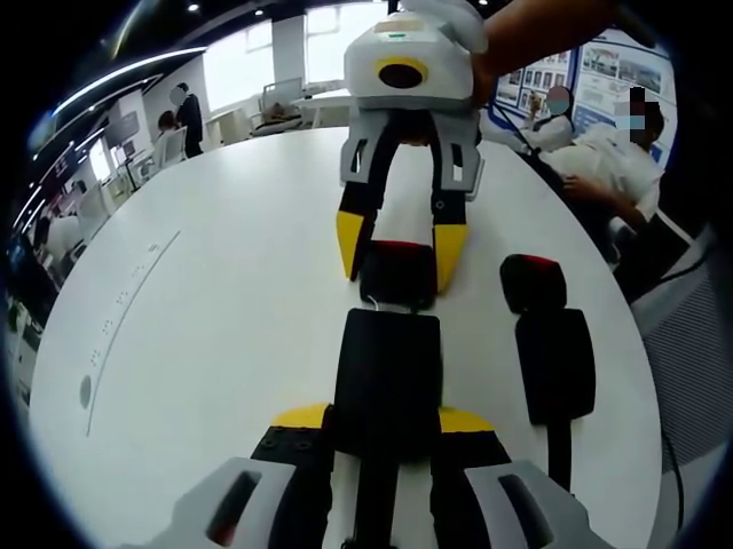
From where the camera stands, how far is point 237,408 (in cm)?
12.0

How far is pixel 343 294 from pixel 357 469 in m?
0.118

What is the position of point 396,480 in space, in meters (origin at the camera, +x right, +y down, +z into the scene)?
(0.010, 0.093, 0.095)

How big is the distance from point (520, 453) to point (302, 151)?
52.0 cm

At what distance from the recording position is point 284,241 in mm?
215

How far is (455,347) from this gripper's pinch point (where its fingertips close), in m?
0.063

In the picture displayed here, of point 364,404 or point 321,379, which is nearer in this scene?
point 364,404

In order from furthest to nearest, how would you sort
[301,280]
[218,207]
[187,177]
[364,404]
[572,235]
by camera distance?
[187,177]
[218,207]
[572,235]
[301,280]
[364,404]

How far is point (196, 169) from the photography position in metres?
0.418

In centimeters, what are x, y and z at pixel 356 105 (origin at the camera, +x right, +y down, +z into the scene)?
(-1.6, -14.2, 14.1)

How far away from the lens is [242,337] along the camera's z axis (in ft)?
0.497

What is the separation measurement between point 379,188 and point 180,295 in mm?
206

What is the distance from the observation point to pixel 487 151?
41.9 centimetres

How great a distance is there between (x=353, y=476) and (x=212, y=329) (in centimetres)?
14.4

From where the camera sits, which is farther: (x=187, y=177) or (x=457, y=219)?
(x=187, y=177)

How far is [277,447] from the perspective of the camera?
0.225 feet

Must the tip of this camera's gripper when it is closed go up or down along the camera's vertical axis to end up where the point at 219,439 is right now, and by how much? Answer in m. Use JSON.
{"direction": "down", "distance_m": 0.031}

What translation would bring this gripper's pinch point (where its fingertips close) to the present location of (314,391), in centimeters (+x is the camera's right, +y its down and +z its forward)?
(-4.1, -0.1, 1.6)

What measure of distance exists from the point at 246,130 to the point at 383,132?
13.597 feet

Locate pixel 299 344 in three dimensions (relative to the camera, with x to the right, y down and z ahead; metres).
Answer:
(-0.051, 0.033, 0.150)

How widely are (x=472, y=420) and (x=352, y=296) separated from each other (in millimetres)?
117

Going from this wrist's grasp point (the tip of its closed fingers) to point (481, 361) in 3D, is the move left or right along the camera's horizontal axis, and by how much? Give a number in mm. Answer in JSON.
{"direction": "right", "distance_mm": 64}

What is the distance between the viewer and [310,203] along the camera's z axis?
25.9cm

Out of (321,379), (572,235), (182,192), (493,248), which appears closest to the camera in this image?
(321,379)

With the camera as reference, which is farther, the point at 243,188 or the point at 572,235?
the point at 243,188

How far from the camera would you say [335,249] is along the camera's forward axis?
20.7 centimetres

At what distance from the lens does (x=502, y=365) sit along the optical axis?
0.459 ft
